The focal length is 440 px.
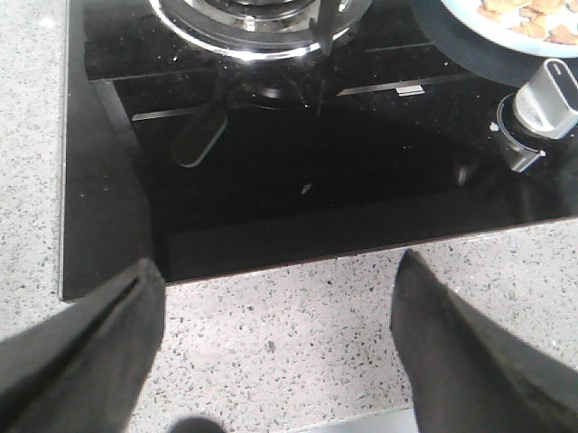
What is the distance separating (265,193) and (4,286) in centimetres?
15.5

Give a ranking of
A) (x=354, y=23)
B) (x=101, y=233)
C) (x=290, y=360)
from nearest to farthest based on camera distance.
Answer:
(x=290, y=360), (x=101, y=233), (x=354, y=23)

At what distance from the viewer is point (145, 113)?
300mm

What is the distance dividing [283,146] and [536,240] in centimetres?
16.9

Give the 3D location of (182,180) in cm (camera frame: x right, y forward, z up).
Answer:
(-6.7, 27.9, 1.0)

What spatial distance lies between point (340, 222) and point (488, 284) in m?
0.094

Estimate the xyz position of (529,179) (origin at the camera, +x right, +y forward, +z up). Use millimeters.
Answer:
(157, 292, 11)

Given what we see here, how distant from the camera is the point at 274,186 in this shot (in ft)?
0.921

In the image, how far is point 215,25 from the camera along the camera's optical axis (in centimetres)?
31.9

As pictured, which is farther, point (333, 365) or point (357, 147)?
point (357, 147)

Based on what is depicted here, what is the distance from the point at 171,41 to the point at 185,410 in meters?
0.247

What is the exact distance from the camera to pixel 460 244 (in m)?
0.274

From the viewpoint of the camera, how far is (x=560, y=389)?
0.065 meters

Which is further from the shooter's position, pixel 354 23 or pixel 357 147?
pixel 354 23

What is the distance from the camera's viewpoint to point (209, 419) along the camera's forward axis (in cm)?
22.4

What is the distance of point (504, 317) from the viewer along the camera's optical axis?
10.10 inches

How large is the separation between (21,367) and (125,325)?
26 mm

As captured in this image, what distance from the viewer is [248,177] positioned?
0.282 m

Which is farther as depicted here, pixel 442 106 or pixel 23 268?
pixel 442 106

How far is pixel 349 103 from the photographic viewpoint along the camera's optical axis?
0.313 meters

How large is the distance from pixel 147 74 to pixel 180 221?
0.117 meters

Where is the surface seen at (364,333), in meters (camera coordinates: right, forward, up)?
(0.042, 0.248, -0.076)

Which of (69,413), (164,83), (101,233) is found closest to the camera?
(69,413)
